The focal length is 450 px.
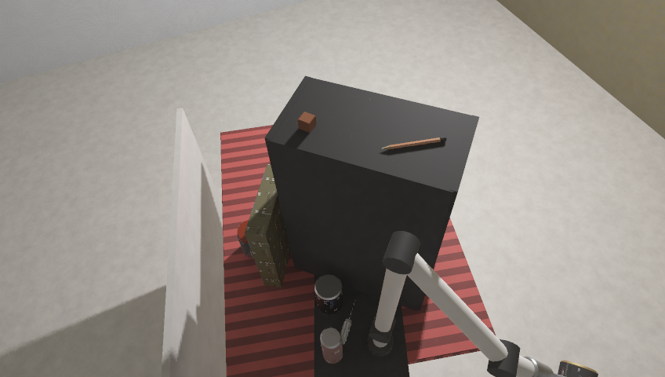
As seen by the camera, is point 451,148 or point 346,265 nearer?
point 451,148

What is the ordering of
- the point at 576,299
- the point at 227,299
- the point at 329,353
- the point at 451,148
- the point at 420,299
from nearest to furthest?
the point at 451,148
the point at 329,353
the point at 420,299
the point at 227,299
the point at 576,299

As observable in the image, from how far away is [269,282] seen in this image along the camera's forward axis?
50.87 inches

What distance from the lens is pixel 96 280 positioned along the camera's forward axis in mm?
2390

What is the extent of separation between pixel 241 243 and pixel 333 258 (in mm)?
297

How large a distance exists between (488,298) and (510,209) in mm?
584

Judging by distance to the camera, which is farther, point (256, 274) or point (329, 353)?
point (256, 274)

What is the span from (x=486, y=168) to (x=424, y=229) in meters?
1.98

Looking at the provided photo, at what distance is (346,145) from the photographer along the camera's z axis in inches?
34.48

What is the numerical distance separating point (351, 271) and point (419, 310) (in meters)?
0.23

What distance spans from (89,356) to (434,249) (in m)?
1.94

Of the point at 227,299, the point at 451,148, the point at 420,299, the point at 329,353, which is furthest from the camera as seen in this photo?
the point at 227,299

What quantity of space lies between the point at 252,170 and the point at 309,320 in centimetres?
58.8

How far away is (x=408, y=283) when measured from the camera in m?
1.14

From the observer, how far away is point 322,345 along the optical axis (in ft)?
3.55

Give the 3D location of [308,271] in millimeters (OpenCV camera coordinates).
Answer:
(-71, 245, 1325)

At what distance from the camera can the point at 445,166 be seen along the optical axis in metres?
0.84

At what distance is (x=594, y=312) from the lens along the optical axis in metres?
2.19

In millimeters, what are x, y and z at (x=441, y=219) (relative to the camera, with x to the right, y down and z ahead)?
(213, 61, 876)

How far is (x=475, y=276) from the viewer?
2.32 meters

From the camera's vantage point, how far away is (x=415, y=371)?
2052mm

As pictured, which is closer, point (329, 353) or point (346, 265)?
point (329, 353)

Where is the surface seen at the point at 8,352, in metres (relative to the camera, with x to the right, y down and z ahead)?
(-1.577, 0.795, 2.177)
